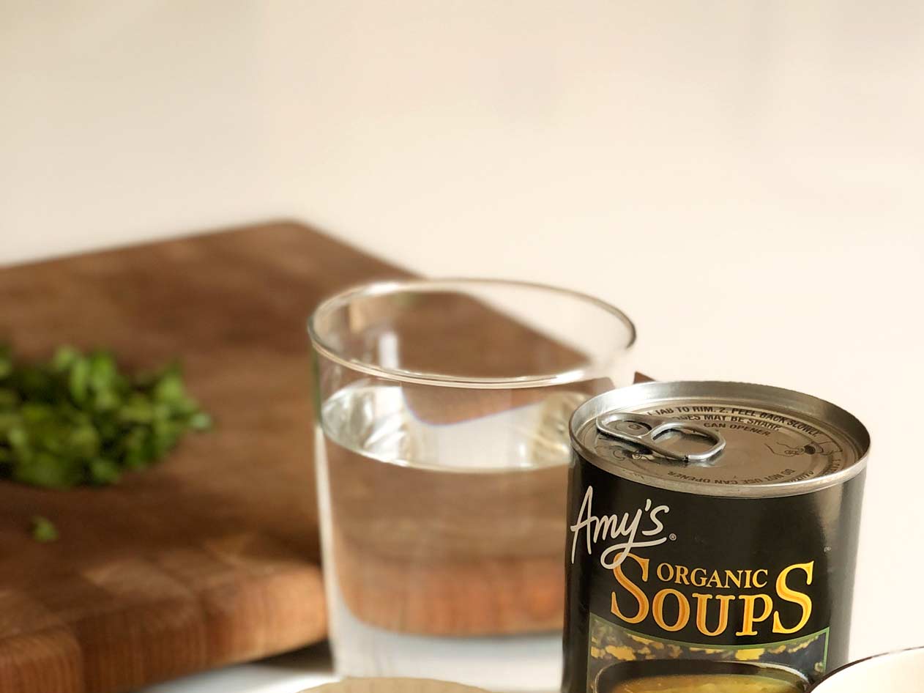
width check, the clear drinking glass located at x=455, y=471 vs 5 in: is it wider
True or false?
Answer: False.
I'm trying to figure out if the clear drinking glass located at x=455, y=471 or the can of soup located at x=700, y=620 is closer to the camera. Which?
Answer: The can of soup.
In the actual world, the metal can lid located at x=720, y=437 is how far from the clear drinking glass located at x=455, y=471? No need to be exact.
Answer: 5 in.
Guess the length of the clear drinking glass located at x=455, y=471. No need to be exact.
Answer: 4 in.
